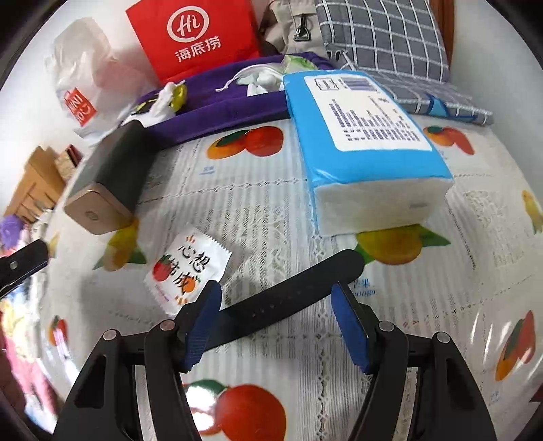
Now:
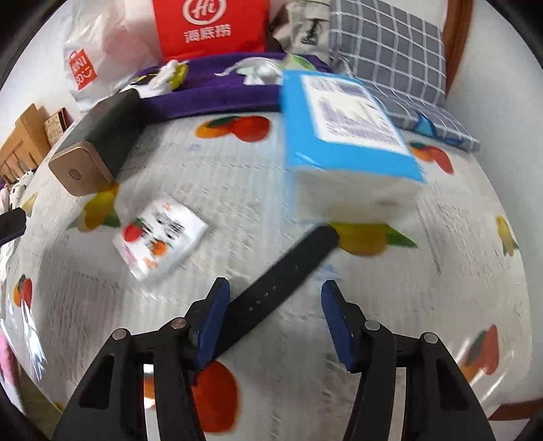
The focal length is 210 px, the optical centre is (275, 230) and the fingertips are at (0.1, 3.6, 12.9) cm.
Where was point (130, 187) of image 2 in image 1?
[151, 220]
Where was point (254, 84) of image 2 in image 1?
[256, 94]
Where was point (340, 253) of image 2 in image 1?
[373, 265]
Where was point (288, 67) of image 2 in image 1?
[288, 70]
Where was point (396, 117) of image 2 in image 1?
[406, 104]
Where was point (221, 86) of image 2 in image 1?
[222, 102]
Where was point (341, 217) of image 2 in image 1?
[370, 226]
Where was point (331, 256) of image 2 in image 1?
[365, 270]
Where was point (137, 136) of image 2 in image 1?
[149, 165]
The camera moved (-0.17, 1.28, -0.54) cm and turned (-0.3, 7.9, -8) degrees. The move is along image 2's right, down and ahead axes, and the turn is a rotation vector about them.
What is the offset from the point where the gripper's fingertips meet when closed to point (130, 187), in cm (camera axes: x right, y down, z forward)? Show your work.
Same point in image 1: (151, 220)
Lens distortion: too large to triangulate
Depth by eye ≈ 16.5 cm
Right of the camera ≈ -14.1 cm
Down from the camera ≈ -4.3 cm
Offset = (right, down, depth) - fingertips = (-14.1, -4.3, 16.5) - (0.1, 3.6, 12.9) = (-14.2, -7.9, 3.6) cm
Between the fingers? no
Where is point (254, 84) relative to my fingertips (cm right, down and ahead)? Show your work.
Same point in image 1: (256, 94)
Lens distortion: too large to triangulate
Depth by eye ≈ 19.4 cm
Right of the camera ≈ -2.5 cm
Down from the camera ≈ -16.5 cm
Offset = (right, down, depth) - fingertips = (-2.5, -16.5, 19.4) - (0.1, 3.6, 12.9) = (-2.6, -20.1, 6.5) cm
Between the fingers? no
